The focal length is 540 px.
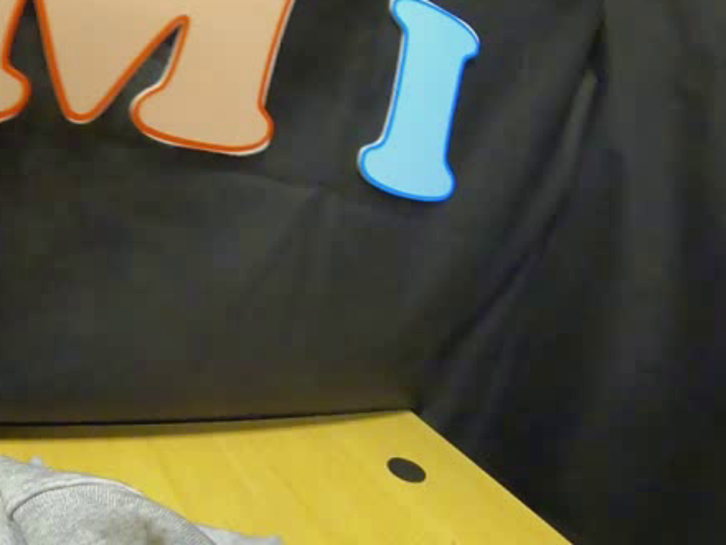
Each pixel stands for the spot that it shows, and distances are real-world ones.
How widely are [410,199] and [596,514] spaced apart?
2.194ft

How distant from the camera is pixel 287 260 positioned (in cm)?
50.0

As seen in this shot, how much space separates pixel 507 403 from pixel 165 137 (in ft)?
2.458

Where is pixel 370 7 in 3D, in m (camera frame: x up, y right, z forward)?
(0.309, 0.029, 0.486)

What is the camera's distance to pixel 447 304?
679 millimetres

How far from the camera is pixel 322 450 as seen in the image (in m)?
0.569

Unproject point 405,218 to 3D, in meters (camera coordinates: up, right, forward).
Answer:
(0.068, 0.048, 0.585)

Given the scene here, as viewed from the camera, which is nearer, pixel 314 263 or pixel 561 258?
pixel 314 263

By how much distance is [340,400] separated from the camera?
0.621 m

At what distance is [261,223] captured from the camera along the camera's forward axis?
1.540 feet

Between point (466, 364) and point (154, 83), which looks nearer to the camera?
point (154, 83)

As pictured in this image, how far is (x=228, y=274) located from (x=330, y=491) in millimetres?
269

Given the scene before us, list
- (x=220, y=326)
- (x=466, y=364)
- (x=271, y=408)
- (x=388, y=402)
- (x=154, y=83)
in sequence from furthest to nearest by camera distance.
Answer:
(x=466, y=364) > (x=388, y=402) > (x=271, y=408) > (x=220, y=326) > (x=154, y=83)

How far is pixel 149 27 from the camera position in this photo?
0.341 metres

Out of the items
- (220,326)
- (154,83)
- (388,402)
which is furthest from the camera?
(388,402)

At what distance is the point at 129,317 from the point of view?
0.418m

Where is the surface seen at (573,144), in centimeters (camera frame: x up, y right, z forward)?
(24.9, 36.2, 82.1)

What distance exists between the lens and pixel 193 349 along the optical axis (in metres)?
0.468

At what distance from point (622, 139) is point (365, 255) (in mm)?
606

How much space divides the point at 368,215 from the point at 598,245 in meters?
0.497

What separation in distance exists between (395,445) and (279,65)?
1.662 feet

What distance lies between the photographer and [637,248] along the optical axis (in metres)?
0.813
